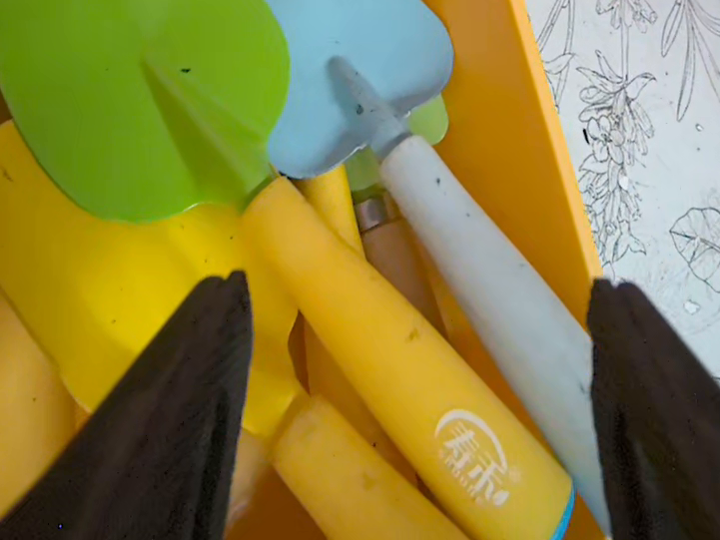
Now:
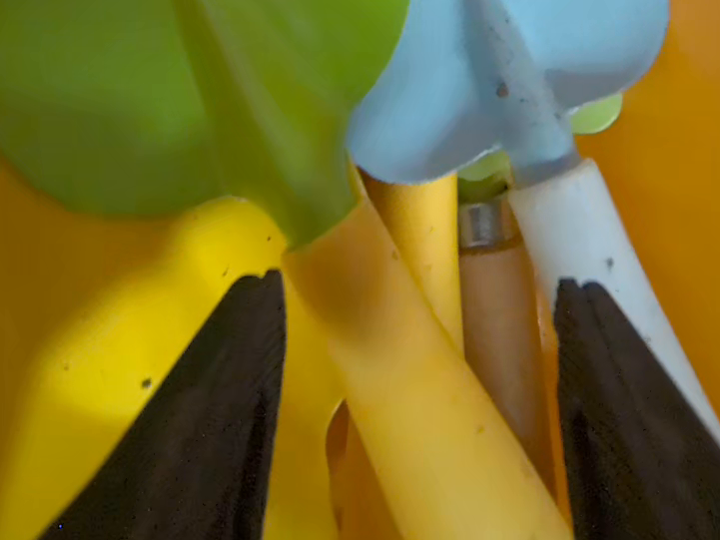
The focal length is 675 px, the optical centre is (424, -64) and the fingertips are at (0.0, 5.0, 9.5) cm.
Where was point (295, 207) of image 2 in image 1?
[245, 197]
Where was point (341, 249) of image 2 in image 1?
[279, 216]
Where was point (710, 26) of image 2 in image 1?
[476, 50]
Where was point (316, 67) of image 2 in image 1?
[243, 116]
